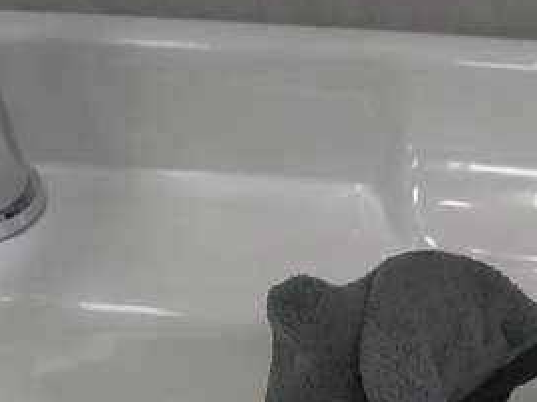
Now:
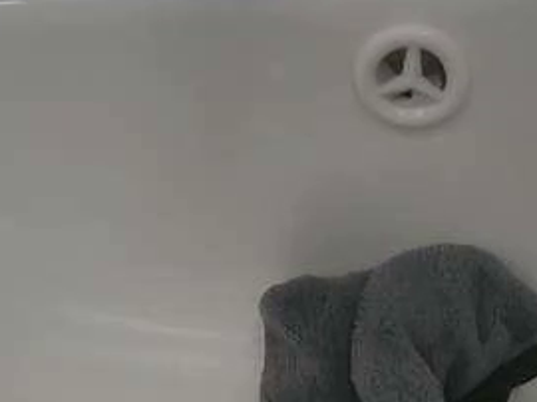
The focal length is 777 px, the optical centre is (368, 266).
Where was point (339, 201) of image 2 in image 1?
out of view
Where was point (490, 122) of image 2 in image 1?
out of view
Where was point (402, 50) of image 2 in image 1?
out of view
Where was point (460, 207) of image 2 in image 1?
out of view
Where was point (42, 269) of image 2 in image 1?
out of view
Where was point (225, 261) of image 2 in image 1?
out of view
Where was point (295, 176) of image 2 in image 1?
out of view
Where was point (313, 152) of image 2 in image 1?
out of view
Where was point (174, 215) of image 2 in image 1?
out of view
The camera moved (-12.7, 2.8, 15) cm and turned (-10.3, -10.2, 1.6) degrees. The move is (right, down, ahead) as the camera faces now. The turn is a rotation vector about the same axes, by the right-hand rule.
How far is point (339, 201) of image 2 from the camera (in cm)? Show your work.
Match in image 1: out of view, so can't triangulate
Depth by eye: about 22.1 cm
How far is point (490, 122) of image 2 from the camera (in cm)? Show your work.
Match in image 1: out of view, so can't triangulate
Depth by eye: about 20.2 cm
